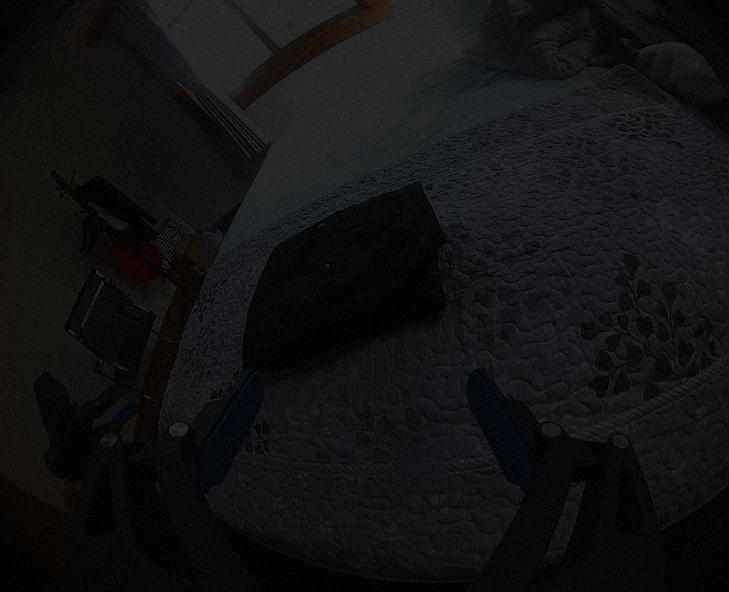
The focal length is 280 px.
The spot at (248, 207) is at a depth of 100.2 centimetres.
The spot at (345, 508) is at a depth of 25.2 centimetres.
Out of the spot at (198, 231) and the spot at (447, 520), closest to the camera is the spot at (447, 520).
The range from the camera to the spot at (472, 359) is 27.9 centimetres.
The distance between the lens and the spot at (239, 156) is 191.9 centimetres.
